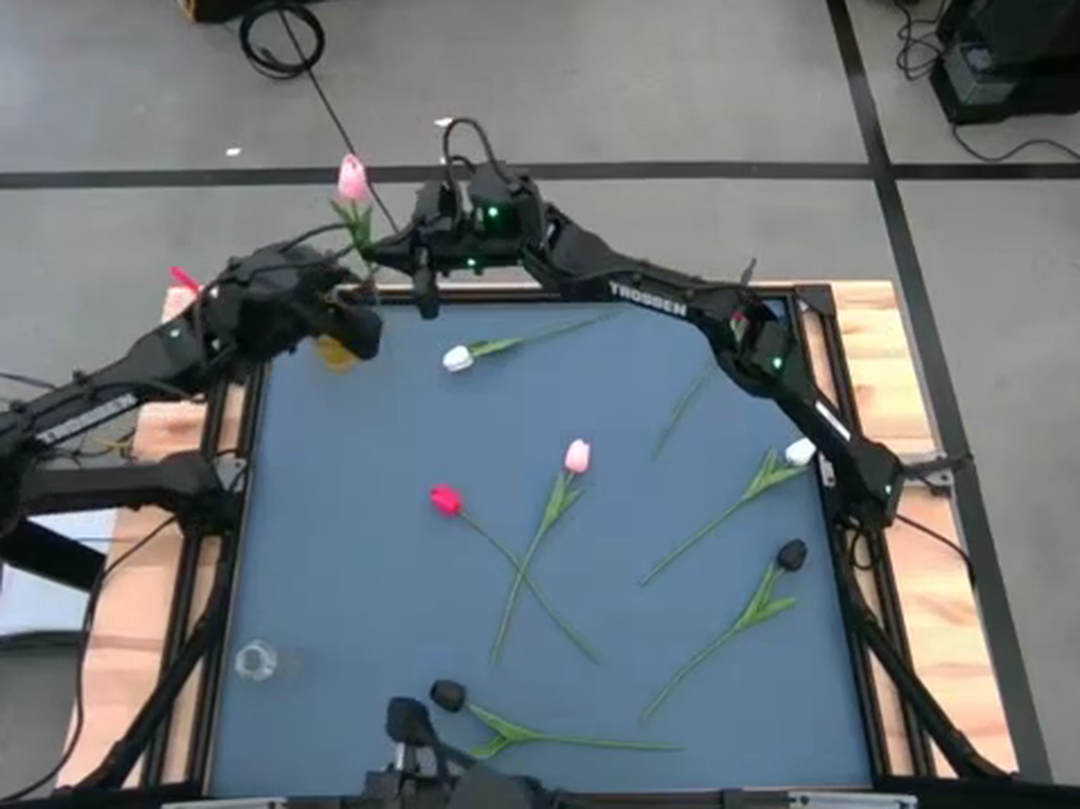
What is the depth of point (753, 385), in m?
0.813
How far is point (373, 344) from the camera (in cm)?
83.5
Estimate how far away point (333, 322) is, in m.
0.839
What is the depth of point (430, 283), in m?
0.808
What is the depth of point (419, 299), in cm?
81.2
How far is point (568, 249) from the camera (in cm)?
81.8
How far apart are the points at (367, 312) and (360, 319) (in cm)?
1.3
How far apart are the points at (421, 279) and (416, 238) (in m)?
0.089
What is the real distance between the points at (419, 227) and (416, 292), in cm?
10.8
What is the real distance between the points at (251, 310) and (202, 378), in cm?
8.7
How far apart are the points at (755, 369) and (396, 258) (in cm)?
43.8
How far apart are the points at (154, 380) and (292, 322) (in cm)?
15.5
